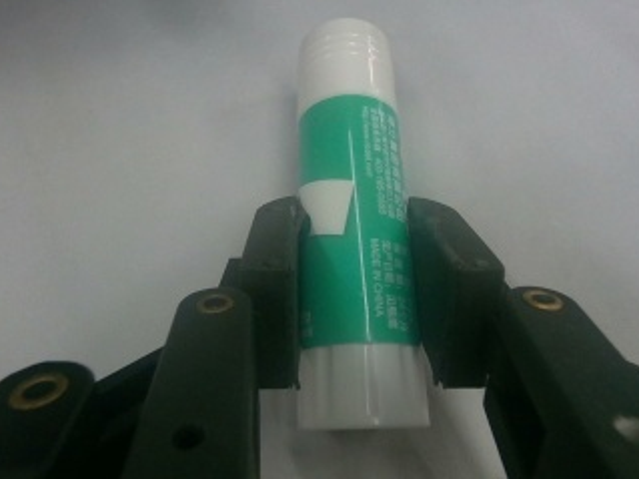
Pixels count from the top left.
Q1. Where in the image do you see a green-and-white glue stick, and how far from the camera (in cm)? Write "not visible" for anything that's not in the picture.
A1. [357, 229], 8.2 cm

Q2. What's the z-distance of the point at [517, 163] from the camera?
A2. About 12.1 cm.

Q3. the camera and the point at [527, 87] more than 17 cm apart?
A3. No

